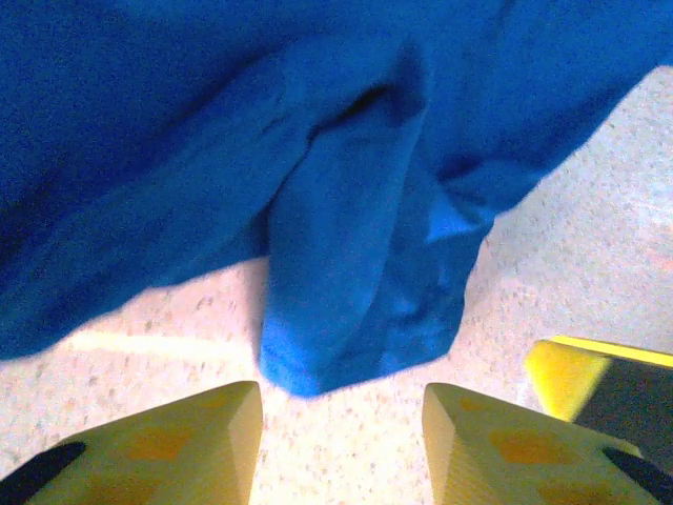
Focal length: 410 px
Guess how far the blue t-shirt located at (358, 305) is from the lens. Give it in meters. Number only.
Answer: 0.180
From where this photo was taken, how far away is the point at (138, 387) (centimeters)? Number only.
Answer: 16.7
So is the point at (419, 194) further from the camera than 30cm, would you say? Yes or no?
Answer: no
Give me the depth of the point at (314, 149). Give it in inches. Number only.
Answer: 5.5
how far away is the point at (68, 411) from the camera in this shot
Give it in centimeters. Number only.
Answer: 15.6
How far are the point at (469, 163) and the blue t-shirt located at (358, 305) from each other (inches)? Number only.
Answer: 3.5
